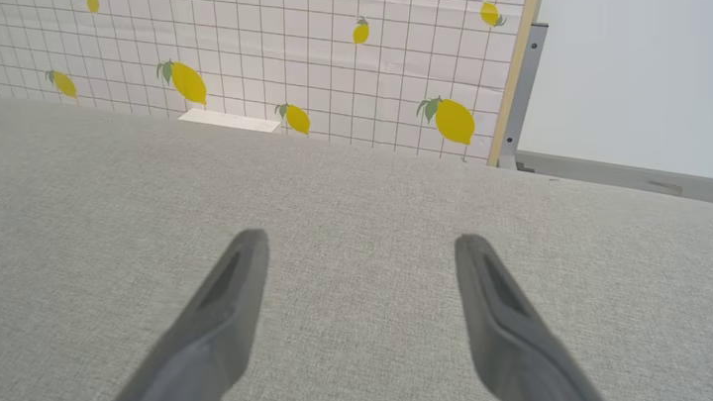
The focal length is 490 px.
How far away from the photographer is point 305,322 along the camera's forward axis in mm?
298

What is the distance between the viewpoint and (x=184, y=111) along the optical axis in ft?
3.59

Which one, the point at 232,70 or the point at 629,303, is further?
the point at 232,70

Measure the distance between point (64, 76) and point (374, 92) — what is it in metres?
0.74

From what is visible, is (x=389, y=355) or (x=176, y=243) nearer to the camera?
(x=389, y=355)

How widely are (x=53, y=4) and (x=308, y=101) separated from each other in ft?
1.95

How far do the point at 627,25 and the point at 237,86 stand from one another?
0.80m

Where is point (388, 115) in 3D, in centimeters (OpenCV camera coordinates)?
(6.8, -17.3, 99.7)

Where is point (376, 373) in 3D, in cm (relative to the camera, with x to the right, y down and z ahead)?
(1.2, 9.7, 27.4)

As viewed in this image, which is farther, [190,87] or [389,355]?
[190,87]

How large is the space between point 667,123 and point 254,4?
0.90m

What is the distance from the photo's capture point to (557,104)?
1087 millimetres

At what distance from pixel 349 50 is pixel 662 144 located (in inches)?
28.29

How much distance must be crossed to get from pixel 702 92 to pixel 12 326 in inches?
47.63

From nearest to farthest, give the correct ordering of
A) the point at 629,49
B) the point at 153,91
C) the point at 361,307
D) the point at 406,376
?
the point at 406,376 → the point at 361,307 → the point at 629,49 → the point at 153,91

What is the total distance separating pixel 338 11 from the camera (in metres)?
0.91

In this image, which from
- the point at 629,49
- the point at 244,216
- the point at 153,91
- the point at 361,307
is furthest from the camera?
the point at 153,91

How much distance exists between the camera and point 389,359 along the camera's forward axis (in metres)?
0.28

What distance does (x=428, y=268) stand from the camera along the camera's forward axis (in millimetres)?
346

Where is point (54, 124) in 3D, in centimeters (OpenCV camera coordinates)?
(-32.2, -8.2, 51.4)

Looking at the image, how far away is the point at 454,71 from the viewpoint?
92.4 centimetres

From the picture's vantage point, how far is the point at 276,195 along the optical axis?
1.347 ft

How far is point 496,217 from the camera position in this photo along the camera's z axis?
1.350 ft
